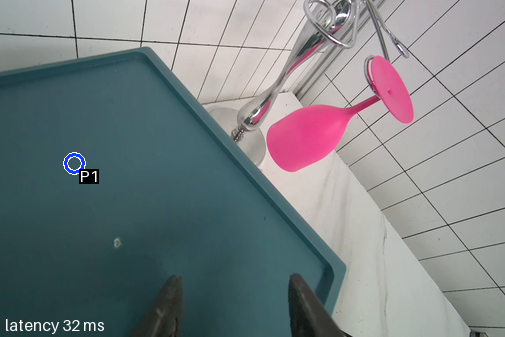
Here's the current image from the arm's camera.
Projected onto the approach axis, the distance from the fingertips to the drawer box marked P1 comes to 0.037 meters.
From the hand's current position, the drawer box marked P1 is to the left.
